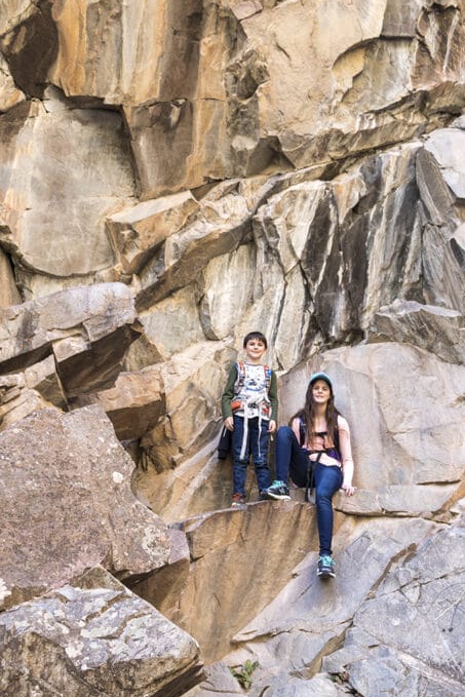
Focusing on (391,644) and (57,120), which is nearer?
(391,644)

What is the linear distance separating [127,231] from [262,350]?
9.93 ft

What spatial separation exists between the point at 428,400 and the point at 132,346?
3764 millimetres

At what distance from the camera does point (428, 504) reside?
27.3ft

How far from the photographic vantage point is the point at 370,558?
309 inches

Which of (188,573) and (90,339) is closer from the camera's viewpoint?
(188,573)

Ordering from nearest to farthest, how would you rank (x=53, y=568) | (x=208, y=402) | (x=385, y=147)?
(x=53, y=568)
(x=208, y=402)
(x=385, y=147)

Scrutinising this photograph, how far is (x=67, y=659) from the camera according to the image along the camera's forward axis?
481cm

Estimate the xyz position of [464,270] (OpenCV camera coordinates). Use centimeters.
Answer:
(279, -94, 986)

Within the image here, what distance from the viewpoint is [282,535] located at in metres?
8.16

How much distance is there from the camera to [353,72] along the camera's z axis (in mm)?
11948

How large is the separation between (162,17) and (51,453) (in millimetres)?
7656

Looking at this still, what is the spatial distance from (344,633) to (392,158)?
6654 millimetres

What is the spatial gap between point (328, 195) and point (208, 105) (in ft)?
6.99

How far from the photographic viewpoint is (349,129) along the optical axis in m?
11.6

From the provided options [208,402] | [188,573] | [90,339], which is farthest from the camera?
[208,402]

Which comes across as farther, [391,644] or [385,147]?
[385,147]

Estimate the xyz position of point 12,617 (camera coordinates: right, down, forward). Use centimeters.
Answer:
(-132, 161, 490)

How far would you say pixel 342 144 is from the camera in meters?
11.6

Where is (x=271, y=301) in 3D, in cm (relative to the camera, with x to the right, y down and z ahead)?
(52, -63, 1098)

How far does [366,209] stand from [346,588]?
539 centimetres

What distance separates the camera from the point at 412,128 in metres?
12.2

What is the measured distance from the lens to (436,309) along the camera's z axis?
9869 millimetres
